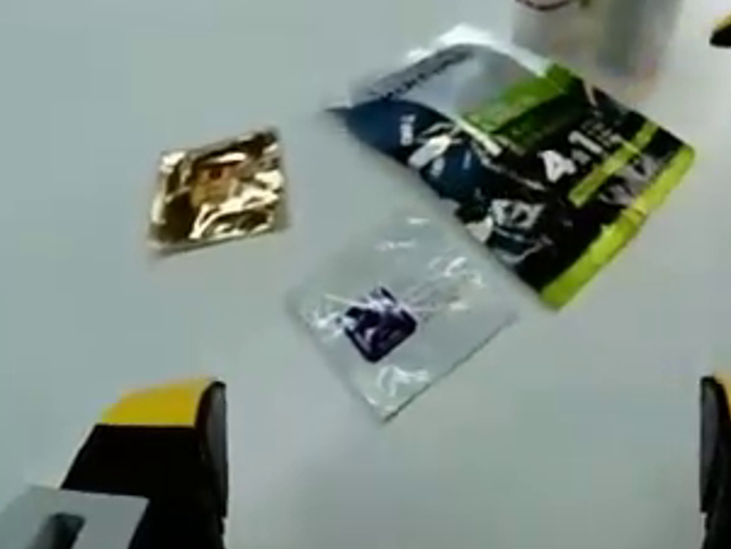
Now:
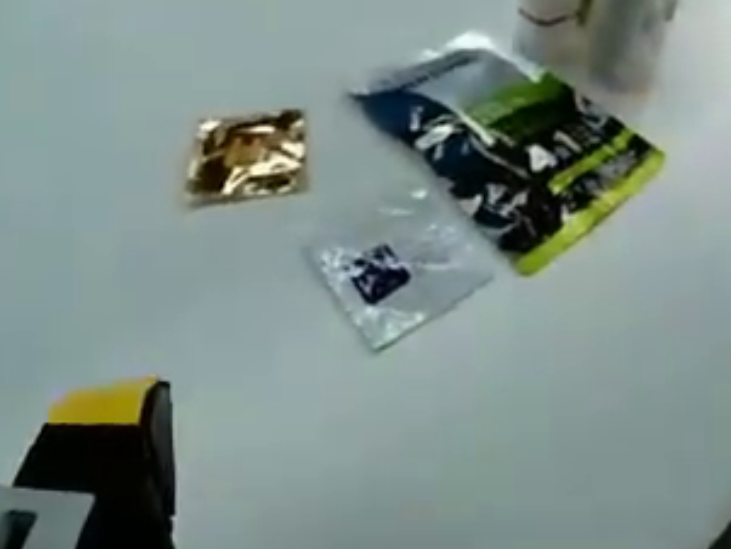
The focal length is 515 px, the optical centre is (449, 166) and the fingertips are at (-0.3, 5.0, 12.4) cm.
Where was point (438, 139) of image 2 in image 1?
[435, 153]
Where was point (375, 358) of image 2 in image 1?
[382, 428]
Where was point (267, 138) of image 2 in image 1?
[238, 167]
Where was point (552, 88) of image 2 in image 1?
[561, 83]
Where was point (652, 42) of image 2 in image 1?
[665, 22]
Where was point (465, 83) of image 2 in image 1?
[461, 85]
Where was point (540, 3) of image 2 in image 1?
out of view
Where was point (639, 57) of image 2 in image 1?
[653, 39]
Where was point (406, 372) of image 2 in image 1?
[422, 442]
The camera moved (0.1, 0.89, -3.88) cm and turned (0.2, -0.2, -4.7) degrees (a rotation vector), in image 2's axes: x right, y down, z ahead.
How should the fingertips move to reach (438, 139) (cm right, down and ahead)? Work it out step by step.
In image 1: (435, 153)
Lens distortion: small
With the camera's turn undone = (435, 153) rotated by (-0.2, 0.2, 4.7) degrees = (438, 154)
Shift in y = 154 - 139 = 15 px
Pixels from centre = 154 - 166 = -12 px
Depth = (focal length * move down - pixels from centre * move ahead) / shift = (515 * 0.89 - (-12) * (-3.88)) / 15 = (458.35 - 46.56) / 15 = 411.79 / 15 = 27.5 cm
Right of the camera = (x - centre x) * depth / focal length = (438 - 449) * 27.5 / 515 = -0.6 cm
Down from the camera = (y - centre y) * depth / focal length = (139 - 166) * 27.5 / 515 = -1.4 cm
Offset = (right, down, depth) - fingertips = (-0.6, -1.4, 27.5) - (-0.3, 5.0, 12.4) = (-0.3, -6.4, 15.1) cm
If I closed now, would that point be between the fingertips? no
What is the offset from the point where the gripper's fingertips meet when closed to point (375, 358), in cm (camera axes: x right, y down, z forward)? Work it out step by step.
In image 1: (382, 428)
Lens distortion: too large to triangulate
Depth by eye: about 19.1 cm
Right of the camera: about -2.9 cm
Down from the camera: about 7.5 cm
Offset = (right, down, depth) - fingertips = (-2.9, 7.5, 19.1) - (-0.3, 5.0, 12.4) = (-2.6, 2.5, 6.7) cm
If I closed now, would that point be between the fingertips? no
